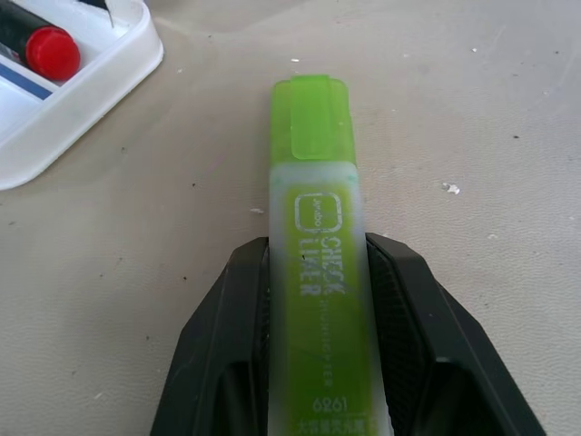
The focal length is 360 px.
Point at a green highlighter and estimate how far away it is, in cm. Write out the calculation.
Location: (318, 263)
Edge pixels: (271, 257), (366, 255)
Size in pixels = sqrt((366 - 271)^2 + (257 - 255)^2) = 95 px
Physical size: about 2.3 cm
Depth = focal length * physical size / size in pixels = 360 * 2.3 / 95 = 8.7 cm
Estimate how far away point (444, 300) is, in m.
0.06
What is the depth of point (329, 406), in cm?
7.2
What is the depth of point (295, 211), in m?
0.09
